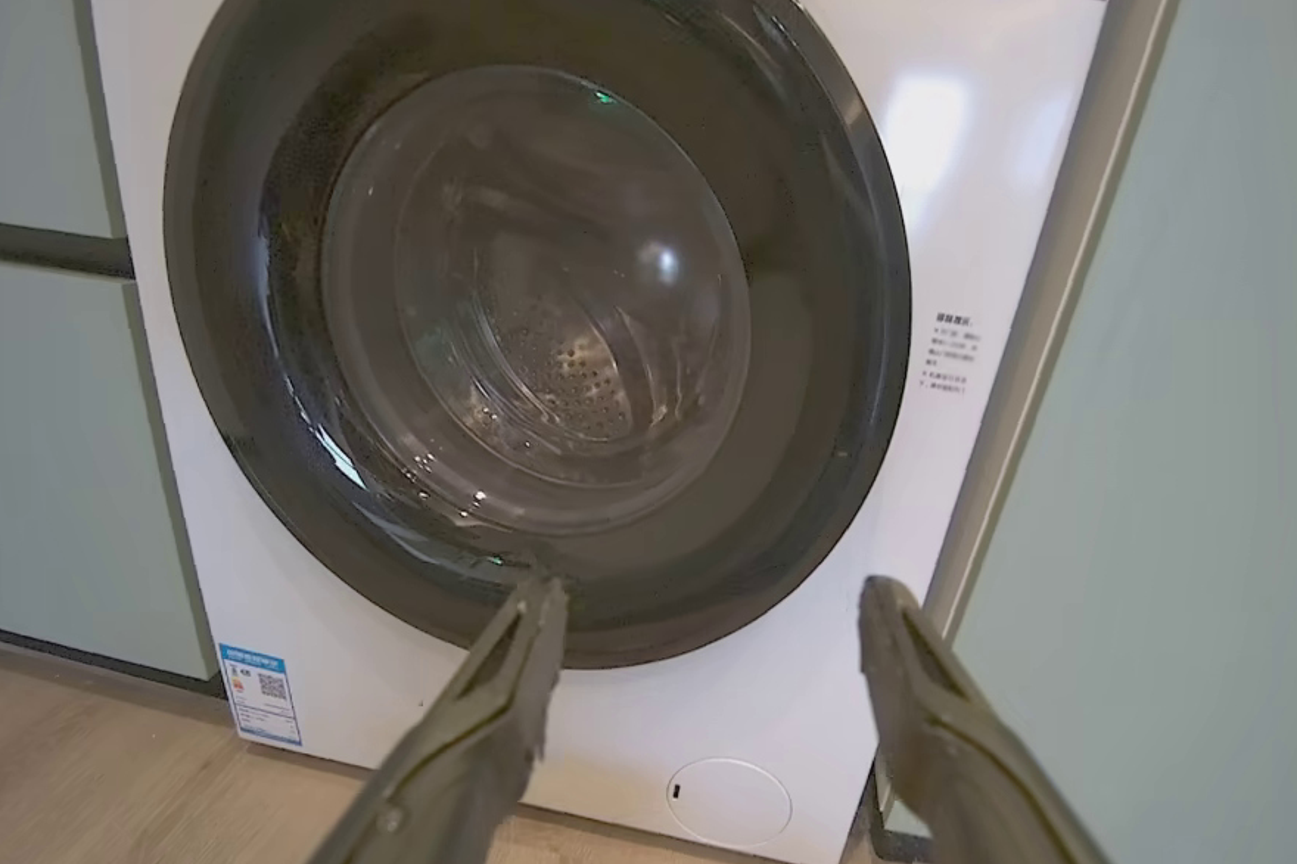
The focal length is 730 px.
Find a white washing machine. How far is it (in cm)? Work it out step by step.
Position in the image: (605, 361)
Opposite edges: (161, 409), (982, 409)
Size in the image = 982 - 161 = 821 px
Physical size ≈ 61.4 cm
Depth = focal length * physical size / size in the image = 730 * 61.4 / 821 = 54.6 cm
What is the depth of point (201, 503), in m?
0.599
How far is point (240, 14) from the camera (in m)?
0.410
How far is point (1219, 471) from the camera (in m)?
0.490
